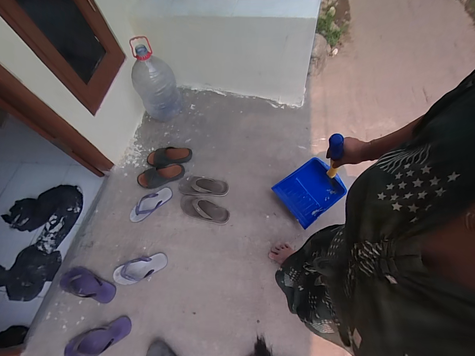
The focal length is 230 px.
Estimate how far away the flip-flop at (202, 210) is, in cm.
121.5
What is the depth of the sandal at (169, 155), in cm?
133.6
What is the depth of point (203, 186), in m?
1.26
